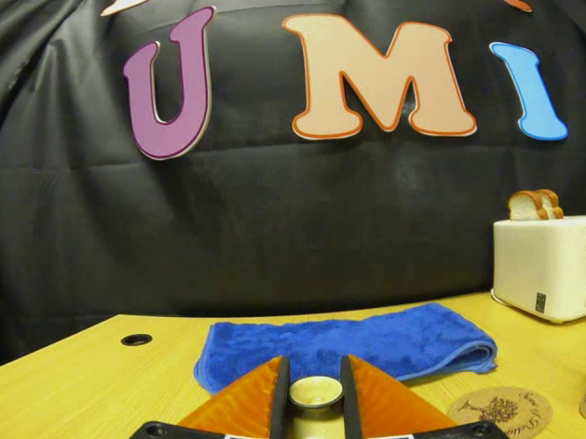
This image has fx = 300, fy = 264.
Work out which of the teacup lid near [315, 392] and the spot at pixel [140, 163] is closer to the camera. the teacup lid near [315, 392]
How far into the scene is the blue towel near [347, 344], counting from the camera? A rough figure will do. about 12 inches
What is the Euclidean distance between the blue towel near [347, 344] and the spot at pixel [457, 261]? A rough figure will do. about 12 inches
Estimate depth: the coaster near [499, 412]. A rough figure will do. about 6 inches
